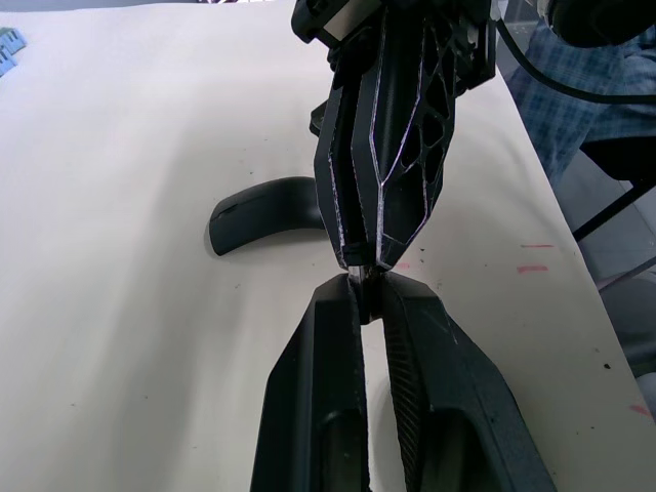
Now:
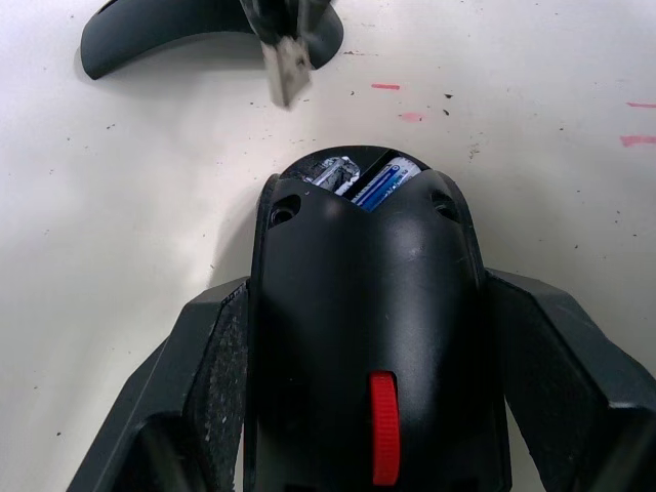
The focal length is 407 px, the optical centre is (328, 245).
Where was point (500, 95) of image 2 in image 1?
[451, 247]
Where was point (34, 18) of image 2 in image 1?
[171, 215]
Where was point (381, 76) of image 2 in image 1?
hidden
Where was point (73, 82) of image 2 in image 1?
[207, 258]
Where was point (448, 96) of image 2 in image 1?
[422, 250]
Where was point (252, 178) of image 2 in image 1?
hidden
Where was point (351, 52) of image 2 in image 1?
hidden
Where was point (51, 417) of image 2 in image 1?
[251, 445]
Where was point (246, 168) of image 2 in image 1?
hidden
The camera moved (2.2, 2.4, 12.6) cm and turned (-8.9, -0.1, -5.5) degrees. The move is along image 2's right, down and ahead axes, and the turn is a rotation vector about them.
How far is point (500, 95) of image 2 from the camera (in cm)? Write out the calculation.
In image 1: (451, 247)
Lens distortion: small
Without the rotation = (451, 247) rotated by (8.9, 0.1, 5.5) degrees = (455, 195)
Disparity in y = 195 − 95 = 100 px
Pixels from centre = 195 − 245 = -50 px
Depth = (focal length × move down − pixels from centre × move ahead) / disparity = (407 × 2.4 − (-50) × 12.6) / 100 = (976.8 − (-630)) / 100 = 1606.8 / 100 = 16.1 cm
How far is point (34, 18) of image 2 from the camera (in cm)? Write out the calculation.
In image 1: (171, 215)
Lens distortion: small
Without the rotation = (171, 215) rotated by (8.9, 0.1, 5.5) degrees = (174, 135)
Disparity in x = 174 − 34 = 140 px
Pixels from centre = 174 − 328 = -154 px
Depth = (focal length × move right − pixels from centre × move ahead) / disparity = (407 × 2.2 − (-154) × 12.6) / 140 = (895.4 − (-1940.4)) / 140 = 2835.8 / 140 = 20.3 cm
